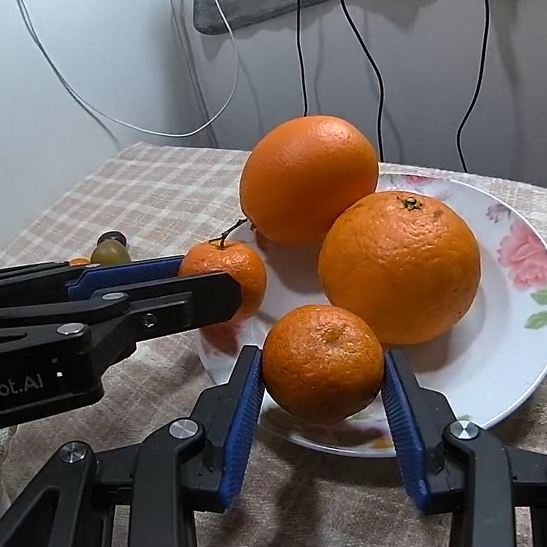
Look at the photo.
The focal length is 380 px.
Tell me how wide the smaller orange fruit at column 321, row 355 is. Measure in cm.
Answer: about 3.7 centimetres
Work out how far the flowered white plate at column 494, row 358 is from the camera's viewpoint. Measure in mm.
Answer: about 144 millimetres
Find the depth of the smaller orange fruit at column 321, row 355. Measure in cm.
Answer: about 10.5 centimetres
